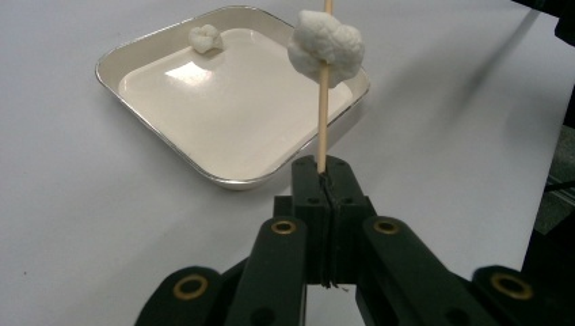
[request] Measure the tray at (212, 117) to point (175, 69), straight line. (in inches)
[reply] 2
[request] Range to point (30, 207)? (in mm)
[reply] 148
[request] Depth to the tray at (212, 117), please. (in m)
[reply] 0.20
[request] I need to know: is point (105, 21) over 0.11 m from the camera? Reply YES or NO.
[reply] YES
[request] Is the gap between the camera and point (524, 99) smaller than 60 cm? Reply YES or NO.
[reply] YES
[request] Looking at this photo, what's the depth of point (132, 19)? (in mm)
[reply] 261
